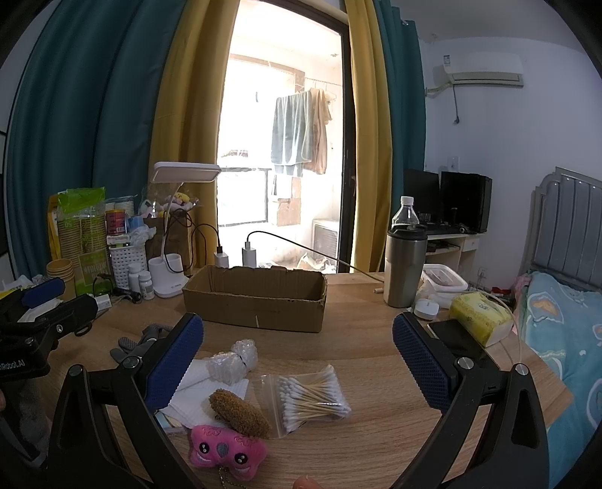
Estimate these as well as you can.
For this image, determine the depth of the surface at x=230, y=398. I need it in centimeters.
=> Maybe 18.7cm.
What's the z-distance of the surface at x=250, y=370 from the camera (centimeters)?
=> It's roughly 28.8cm from the lens.
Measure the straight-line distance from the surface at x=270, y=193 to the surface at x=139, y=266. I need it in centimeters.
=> My estimate is 185.5cm.
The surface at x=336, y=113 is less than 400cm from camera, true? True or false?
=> True.
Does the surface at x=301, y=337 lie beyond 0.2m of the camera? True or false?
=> True.
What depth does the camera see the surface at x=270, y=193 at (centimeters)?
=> About 221.4cm.
